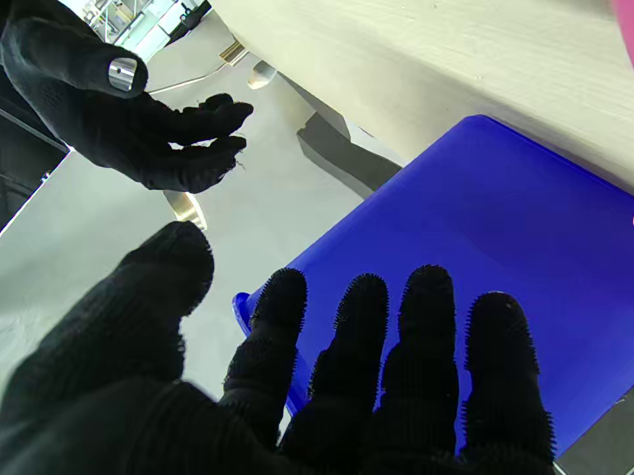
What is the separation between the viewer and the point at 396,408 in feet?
0.329

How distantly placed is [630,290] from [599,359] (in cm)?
4.3

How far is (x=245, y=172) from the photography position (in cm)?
81.6

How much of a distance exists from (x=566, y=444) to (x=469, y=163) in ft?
0.601

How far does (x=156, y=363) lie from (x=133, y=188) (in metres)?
0.965

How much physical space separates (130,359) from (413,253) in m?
0.221

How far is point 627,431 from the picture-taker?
35.6cm

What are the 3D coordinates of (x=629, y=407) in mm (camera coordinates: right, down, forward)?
(315, 171, 364)

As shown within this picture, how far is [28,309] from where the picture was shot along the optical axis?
85.8cm

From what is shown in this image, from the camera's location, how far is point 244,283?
2.298 feet

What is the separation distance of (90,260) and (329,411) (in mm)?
942

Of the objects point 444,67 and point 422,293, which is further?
point 444,67

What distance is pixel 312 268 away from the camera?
280 mm

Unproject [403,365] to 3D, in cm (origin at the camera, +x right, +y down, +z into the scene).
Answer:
(2.6, 3.9, 11.1)

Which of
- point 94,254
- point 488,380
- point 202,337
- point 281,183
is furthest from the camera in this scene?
point 94,254

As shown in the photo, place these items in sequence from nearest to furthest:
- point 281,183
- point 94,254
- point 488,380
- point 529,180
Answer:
point 488,380
point 529,180
point 281,183
point 94,254

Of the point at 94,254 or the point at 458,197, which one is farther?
the point at 94,254

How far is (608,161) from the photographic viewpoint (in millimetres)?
214

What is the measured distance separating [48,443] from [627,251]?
272 millimetres

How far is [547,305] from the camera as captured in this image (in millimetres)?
215

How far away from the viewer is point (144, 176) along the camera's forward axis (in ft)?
0.780

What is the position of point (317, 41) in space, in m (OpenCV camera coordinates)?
(0.001, -0.237, 0.442)

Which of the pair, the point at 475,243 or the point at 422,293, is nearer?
the point at 422,293
